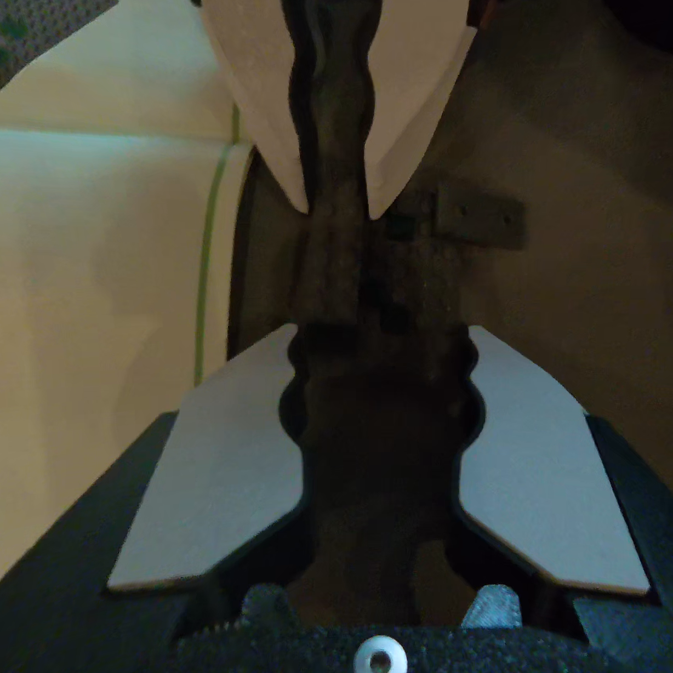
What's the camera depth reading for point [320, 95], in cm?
16.6 cm
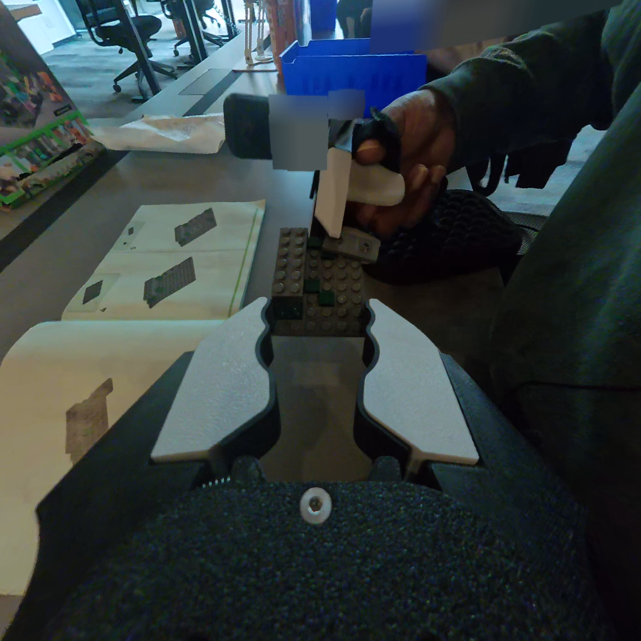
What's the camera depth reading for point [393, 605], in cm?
3.8 cm
